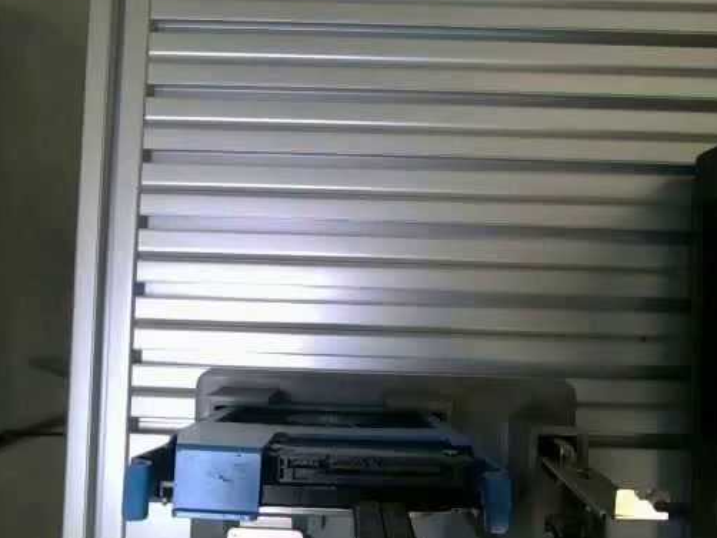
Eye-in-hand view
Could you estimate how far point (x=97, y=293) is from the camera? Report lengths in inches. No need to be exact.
Maybe 13 in.
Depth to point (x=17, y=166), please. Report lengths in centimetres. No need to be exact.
118 cm or so.
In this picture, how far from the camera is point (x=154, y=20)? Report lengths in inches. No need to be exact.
The camera is 14 in from point (x=154, y=20).
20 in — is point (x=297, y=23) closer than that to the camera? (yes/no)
yes
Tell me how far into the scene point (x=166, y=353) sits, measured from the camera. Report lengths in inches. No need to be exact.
13 in.
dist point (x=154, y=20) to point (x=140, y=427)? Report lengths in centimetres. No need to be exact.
Somewhere around 25 cm.
